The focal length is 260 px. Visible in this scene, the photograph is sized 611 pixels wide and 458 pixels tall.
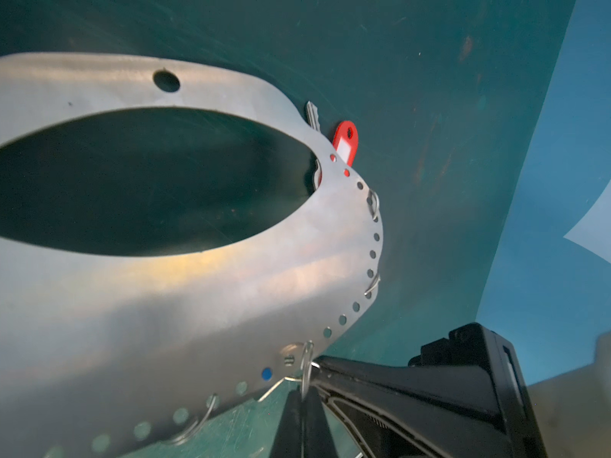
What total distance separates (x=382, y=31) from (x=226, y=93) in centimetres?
11.4

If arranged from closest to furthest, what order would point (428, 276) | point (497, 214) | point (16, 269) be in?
point (16, 269)
point (428, 276)
point (497, 214)

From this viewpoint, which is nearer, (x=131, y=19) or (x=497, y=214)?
(x=131, y=19)

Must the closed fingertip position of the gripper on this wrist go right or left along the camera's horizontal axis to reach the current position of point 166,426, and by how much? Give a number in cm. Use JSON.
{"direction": "left", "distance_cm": 4.5}

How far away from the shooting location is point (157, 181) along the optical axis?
0.11 metres

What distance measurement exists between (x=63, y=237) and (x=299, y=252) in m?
0.09

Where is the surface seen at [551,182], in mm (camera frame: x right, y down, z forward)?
(402, -69, 434)

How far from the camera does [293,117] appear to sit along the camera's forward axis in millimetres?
138

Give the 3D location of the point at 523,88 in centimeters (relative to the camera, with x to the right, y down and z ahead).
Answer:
(27.6, -16.5, 34.7)

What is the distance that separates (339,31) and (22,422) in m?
0.20

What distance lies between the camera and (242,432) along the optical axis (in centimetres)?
17.1

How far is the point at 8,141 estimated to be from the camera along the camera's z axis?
0.257ft

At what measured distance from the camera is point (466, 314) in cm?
46.1

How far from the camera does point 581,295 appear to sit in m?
0.43

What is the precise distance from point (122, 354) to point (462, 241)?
1.258 feet

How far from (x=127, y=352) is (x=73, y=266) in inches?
1.35

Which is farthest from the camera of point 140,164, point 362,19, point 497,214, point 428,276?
point 497,214

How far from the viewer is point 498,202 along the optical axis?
40.5cm

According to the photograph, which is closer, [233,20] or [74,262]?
[74,262]

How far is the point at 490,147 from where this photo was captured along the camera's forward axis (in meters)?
0.33

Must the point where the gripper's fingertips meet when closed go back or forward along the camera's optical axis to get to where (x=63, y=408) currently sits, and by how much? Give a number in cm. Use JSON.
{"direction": "back", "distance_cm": 1.8}

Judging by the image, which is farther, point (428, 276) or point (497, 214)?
point (497, 214)

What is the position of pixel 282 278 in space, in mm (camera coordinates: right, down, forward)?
(-11, 22, 119)

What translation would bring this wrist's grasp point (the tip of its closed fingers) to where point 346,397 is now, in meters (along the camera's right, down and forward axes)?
(0.020, 0.008, 0.016)

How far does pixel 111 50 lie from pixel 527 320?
0.65 metres

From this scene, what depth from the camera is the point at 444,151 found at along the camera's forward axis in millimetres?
257

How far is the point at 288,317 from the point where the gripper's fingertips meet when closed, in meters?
0.03
